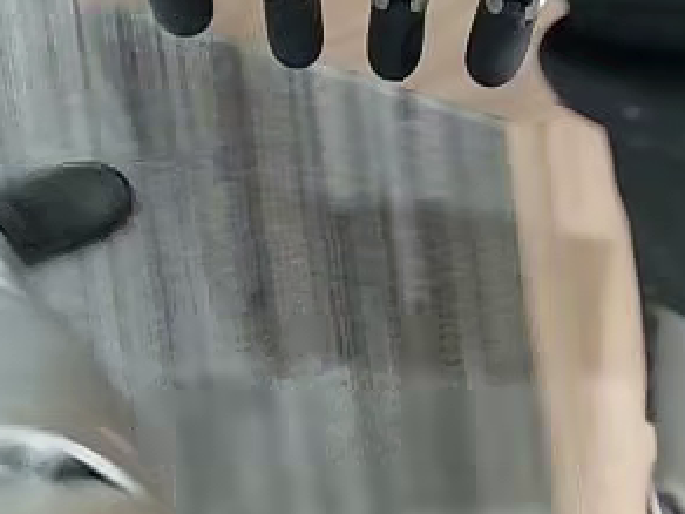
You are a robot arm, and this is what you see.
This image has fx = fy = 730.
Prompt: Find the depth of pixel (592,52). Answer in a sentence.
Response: The scene depth at pixel (592,52) is 62 mm.

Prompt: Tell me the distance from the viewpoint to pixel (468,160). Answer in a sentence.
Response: The z-distance from the camera to pixel (468,160) is 722 mm.

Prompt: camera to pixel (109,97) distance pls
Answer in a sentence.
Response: From the viewpoint of this photo, pixel (109,97) is 601 mm away.

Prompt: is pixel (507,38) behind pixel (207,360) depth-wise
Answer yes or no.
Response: No

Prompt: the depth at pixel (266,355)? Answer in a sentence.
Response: In this image, the depth of pixel (266,355) is roughly 654 mm.

